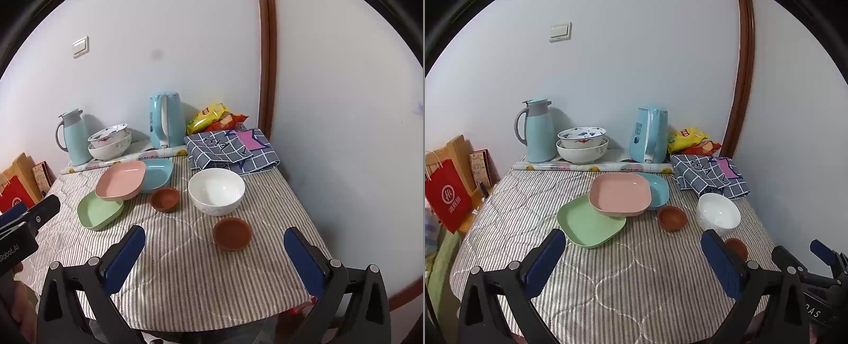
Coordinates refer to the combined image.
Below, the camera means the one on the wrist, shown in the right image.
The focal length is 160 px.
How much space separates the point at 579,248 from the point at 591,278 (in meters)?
0.073

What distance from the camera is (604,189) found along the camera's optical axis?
1.361ft

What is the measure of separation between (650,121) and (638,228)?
0.314 meters

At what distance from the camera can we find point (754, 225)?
390 mm

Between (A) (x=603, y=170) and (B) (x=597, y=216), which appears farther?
(A) (x=603, y=170)

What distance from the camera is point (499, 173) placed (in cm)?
68.9

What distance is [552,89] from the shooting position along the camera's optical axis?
0.520m

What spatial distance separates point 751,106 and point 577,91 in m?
0.760

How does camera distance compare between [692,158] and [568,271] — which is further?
[692,158]

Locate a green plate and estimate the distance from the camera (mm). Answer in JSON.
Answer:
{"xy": [590, 225], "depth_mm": 358}

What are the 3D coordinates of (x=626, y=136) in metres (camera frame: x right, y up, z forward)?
(-0.033, 0.205, 0.683)

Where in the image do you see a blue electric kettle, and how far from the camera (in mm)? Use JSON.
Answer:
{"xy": [649, 135], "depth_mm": 475}

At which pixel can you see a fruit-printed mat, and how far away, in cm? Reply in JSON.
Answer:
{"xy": [594, 167], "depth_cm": 52.5}

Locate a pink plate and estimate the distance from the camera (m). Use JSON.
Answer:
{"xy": [620, 194], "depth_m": 0.404}

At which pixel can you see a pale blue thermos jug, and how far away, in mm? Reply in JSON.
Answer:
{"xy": [537, 131], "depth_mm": 489}

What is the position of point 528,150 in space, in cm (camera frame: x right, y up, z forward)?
(-40.0, 12.9, 51.8)

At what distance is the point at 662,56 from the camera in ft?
1.617

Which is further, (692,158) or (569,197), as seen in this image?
(692,158)

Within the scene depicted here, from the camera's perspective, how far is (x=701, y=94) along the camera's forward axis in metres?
0.594

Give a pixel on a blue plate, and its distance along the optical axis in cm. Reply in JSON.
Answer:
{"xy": [659, 189], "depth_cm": 47.7}

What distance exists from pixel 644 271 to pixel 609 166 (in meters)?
0.352

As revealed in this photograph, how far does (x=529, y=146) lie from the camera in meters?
0.509

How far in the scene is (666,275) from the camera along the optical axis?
277mm
